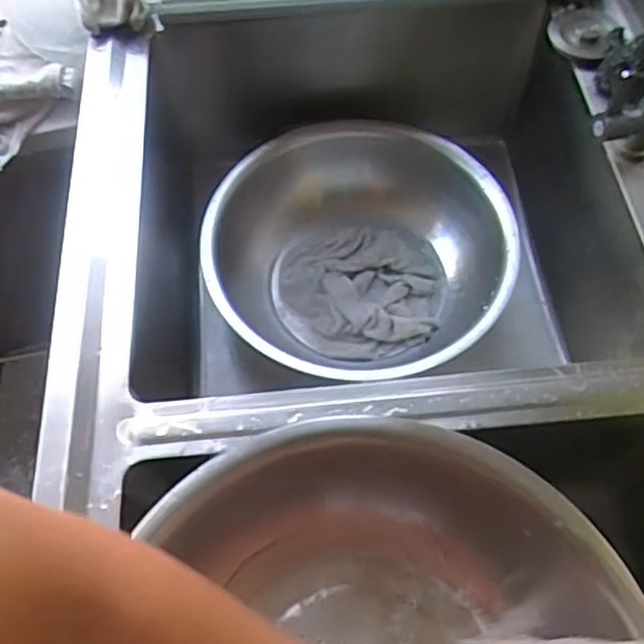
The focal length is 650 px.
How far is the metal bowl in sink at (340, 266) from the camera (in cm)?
86.2
